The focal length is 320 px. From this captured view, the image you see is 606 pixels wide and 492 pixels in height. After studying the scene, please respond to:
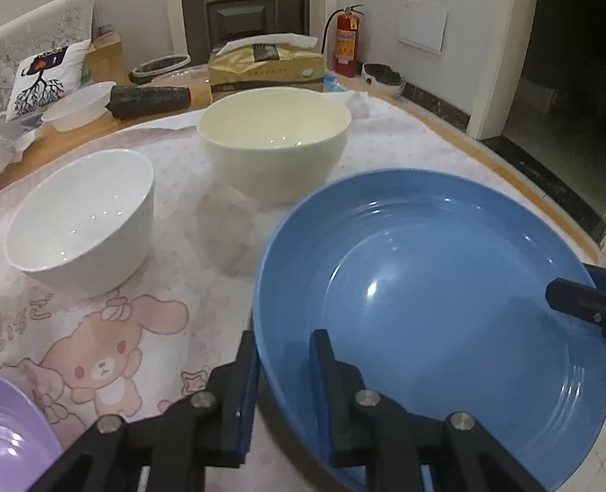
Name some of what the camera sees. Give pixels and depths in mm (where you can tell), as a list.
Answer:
- cream bowl [276, 143]
- tissue box [265, 64]: 358 mm
- blue plate [429, 300]: 163 mm
- small container [75, 111]: 349 mm

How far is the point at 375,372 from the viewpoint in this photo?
135 millimetres

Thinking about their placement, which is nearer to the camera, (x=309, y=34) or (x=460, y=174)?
(x=460, y=174)

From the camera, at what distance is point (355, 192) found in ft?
0.597

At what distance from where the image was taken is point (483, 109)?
1.243 m

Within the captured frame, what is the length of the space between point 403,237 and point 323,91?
0.305m

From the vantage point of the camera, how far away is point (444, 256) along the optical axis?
0.588ft

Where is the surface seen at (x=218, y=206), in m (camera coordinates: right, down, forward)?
(-0.067, -0.032, 0.245)

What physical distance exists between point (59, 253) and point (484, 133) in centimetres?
173.6

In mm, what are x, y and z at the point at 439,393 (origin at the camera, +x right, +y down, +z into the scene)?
(67, 71, 130)

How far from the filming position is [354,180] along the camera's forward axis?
180 millimetres

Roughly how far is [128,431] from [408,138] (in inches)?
14.29

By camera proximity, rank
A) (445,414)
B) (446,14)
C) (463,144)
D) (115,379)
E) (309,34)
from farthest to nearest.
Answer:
(309,34), (446,14), (463,144), (115,379), (445,414)

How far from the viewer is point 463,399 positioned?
0.417 feet

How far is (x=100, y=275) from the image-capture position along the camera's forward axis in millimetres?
155

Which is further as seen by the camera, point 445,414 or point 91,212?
point 91,212

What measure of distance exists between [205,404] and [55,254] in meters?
0.197

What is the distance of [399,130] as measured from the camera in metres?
0.343
